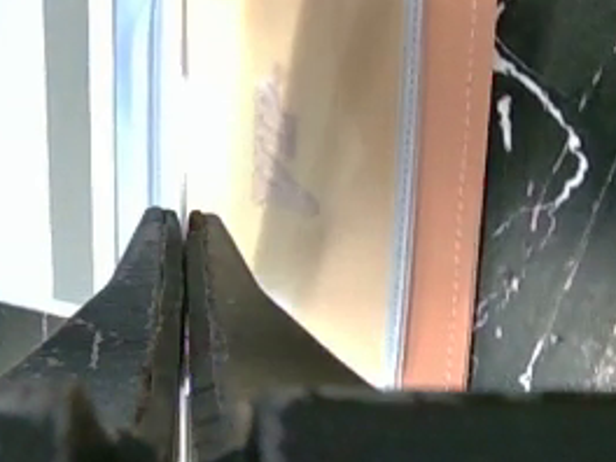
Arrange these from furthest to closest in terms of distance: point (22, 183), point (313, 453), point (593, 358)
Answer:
point (22, 183), point (593, 358), point (313, 453)

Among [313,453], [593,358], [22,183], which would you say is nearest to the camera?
[313,453]

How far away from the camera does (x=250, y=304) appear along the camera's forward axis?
10.5 centimetres

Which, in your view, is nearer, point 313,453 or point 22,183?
point 313,453

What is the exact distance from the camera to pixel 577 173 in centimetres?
18.9

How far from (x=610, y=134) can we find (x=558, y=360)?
4.9 cm

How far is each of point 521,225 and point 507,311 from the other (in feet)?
0.06

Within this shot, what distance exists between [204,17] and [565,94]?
0.08 meters

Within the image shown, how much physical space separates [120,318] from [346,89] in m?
0.10

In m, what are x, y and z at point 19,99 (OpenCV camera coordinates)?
(-0.072, -0.033, 0.220)

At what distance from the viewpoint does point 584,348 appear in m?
0.20

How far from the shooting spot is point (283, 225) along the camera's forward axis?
0.678ft

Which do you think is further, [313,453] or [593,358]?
[593,358]

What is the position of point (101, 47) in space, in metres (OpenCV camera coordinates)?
(-0.049, -0.043, 0.208)

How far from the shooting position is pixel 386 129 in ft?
0.63

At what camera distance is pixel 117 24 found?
20.6 cm

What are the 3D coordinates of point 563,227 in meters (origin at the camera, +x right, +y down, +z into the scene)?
(0.051, -0.001, 0.193)

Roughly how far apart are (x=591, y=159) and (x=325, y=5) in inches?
2.40

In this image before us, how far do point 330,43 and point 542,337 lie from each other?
0.08 metres

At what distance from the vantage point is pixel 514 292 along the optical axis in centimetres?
20.1

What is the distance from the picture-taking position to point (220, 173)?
0.21 m

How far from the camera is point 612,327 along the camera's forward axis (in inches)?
7.71
